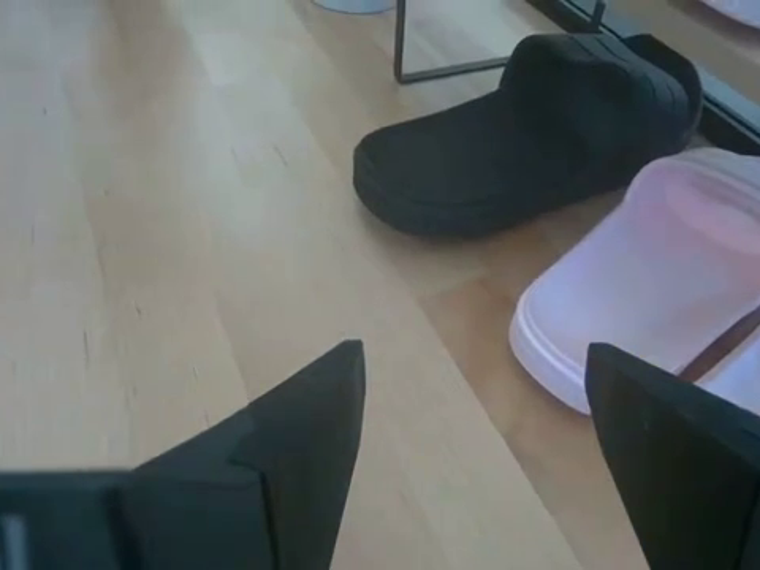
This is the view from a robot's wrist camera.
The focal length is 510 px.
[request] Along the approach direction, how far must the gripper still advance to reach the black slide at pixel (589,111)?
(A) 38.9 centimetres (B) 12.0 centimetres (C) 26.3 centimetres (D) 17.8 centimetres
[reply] C
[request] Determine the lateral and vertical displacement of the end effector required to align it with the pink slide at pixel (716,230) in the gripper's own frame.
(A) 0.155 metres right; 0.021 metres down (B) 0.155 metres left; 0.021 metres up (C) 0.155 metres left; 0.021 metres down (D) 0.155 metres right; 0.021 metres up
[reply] A
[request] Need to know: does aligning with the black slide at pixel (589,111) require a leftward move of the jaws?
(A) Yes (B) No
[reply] B
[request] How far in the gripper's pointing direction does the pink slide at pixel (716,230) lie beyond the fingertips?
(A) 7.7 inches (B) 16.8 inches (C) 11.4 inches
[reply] A
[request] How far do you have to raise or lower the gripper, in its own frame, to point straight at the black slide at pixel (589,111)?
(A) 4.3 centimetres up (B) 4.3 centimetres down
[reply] A
